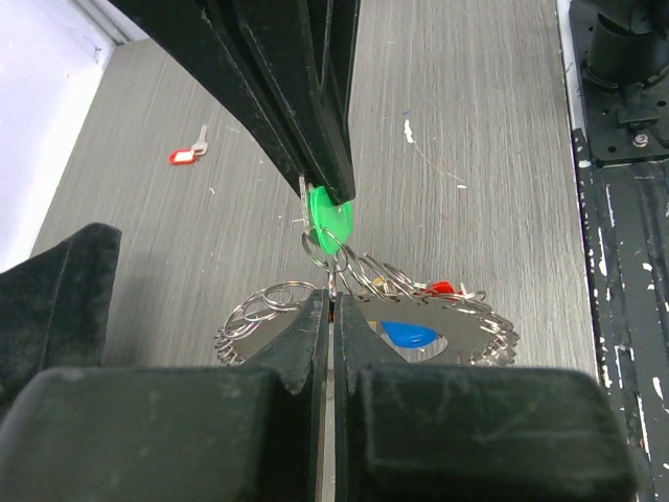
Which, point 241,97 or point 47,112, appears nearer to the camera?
point 241,97

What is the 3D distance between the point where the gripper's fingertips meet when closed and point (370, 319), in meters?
0.023

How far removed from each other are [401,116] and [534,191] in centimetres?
16.5

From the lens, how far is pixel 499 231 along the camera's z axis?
362 millimetres

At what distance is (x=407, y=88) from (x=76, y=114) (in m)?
0.571

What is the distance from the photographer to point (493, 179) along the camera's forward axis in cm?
38.3

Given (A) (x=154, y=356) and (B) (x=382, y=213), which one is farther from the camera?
(A) (x=154, y=356)

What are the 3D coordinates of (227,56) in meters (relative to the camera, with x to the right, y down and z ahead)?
(-0.027, -0.049, 0.101)

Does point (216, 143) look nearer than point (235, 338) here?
No

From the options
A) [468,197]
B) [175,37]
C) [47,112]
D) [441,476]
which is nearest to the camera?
[441,476]

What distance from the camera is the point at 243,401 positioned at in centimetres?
3.3

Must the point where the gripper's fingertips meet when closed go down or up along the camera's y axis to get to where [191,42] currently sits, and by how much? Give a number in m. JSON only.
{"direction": "up", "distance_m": 0.068}

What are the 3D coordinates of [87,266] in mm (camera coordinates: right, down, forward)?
(-227, 12, 372)

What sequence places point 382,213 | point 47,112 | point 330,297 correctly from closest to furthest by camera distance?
point 330,297 < point 382,213 < point 47,112

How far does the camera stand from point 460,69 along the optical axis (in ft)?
1.462

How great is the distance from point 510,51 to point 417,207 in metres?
0.202

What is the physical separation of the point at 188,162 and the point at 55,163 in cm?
27.4

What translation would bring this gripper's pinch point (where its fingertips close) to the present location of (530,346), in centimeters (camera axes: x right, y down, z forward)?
(15.5, 5.6, 16.9)

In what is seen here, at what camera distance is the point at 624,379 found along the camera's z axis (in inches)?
11.39

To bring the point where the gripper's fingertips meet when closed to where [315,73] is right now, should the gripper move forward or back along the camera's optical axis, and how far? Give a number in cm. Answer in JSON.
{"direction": "back", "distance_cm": 4.4}

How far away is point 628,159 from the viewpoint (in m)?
0.340

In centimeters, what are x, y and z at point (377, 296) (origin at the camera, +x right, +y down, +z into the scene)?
(1.6, 1.6, 15.2)

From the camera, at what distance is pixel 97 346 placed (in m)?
0.360

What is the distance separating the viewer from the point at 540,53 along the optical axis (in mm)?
417

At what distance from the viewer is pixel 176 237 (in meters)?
0.502

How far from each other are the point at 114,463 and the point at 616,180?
0.410 m

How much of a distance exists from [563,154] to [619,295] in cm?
13.5
